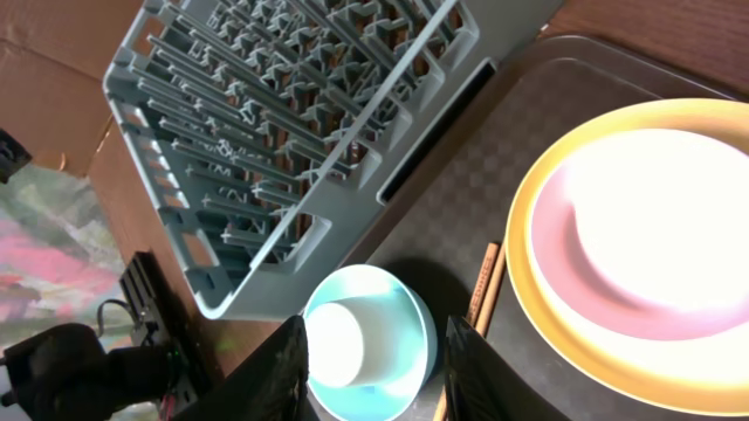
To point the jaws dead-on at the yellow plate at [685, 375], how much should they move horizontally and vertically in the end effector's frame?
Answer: right 18.3 centimetres and down 10.9 centimetres
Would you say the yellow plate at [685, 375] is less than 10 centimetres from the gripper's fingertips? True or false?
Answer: false
